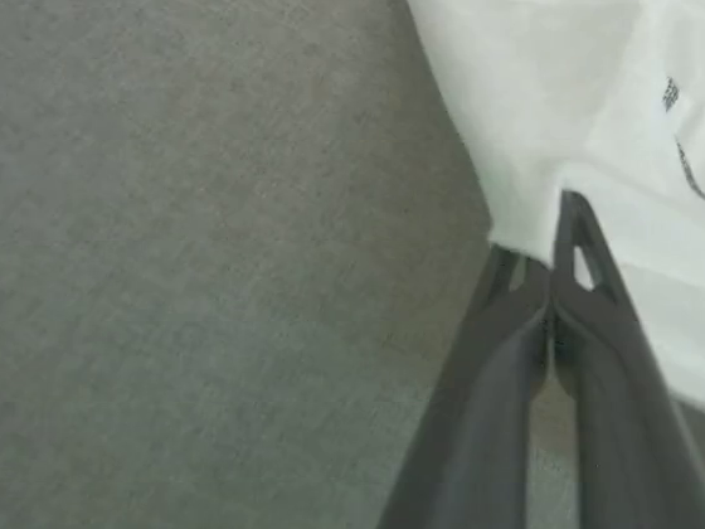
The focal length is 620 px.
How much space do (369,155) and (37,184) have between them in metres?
0.079

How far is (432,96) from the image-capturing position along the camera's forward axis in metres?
0.200

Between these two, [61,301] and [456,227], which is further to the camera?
[456,227]

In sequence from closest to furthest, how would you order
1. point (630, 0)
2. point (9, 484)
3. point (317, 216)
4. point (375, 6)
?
point (9, 484)
point (317, 216)
point (375, 6)
point (630, 0)

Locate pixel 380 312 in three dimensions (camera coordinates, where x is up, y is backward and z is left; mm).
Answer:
(-12, -171, -8)

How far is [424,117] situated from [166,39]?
0.249ft

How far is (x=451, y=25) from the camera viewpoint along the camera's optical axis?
20.6 cm

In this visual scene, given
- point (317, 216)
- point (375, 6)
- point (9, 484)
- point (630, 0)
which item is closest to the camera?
point (9, 484)

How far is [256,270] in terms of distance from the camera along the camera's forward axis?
0.168 metres

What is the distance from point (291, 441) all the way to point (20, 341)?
60 millimetres

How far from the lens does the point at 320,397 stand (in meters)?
0.162

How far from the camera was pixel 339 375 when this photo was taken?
165mm

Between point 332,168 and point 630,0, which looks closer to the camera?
point 332,168

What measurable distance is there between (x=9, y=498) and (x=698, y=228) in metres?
0.178

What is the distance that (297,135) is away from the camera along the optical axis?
0.603ft

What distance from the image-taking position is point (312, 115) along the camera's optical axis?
18.7cm

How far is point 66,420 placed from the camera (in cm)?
15.2

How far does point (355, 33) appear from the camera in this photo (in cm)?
20.3

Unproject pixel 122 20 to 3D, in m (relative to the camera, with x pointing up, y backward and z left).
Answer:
(0.068, -0.186, 0.063)

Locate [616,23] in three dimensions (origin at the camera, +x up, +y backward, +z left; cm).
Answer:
(9.8, -22.8, -10.4)

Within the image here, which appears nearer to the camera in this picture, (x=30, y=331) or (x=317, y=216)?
(x=30, y=331)

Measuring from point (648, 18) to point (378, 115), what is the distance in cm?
13.8

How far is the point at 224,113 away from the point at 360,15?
0.060 meters
